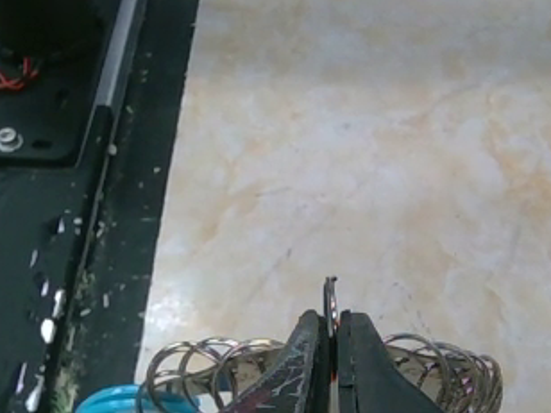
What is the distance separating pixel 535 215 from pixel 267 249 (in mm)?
153

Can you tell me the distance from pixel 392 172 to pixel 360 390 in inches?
12.46

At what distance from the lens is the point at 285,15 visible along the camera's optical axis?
19.00 inches

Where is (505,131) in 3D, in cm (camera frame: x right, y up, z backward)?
(14.2, 4.7, -42.2)

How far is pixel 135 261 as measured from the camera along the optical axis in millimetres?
392

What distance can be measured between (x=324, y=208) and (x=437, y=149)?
0.081 metres

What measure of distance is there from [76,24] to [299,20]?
14.2 cm

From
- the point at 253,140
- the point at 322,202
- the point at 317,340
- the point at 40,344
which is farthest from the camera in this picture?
the point at 253,140

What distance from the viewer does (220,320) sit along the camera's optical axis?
0.354 m

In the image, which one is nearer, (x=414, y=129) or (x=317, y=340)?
(x=317, y=340)

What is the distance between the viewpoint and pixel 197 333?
1.151ft

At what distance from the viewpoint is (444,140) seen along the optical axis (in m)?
0.418

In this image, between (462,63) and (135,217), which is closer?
(135,217)

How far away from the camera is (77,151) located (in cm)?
41.1

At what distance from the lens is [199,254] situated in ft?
1.236

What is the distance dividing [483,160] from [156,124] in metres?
0.203

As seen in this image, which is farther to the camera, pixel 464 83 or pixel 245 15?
pixel 245 15

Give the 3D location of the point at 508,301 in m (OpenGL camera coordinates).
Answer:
(0.123, -0.050, -0.355)

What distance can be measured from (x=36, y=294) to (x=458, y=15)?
326 mm

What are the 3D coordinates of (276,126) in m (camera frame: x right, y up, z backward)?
(0.002, 0.048, -0.426)

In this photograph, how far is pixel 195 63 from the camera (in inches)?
18.00

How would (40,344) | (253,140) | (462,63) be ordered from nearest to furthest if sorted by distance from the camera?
(40,344) → (253,140) → (462,63)

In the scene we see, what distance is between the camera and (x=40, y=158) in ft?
1.319
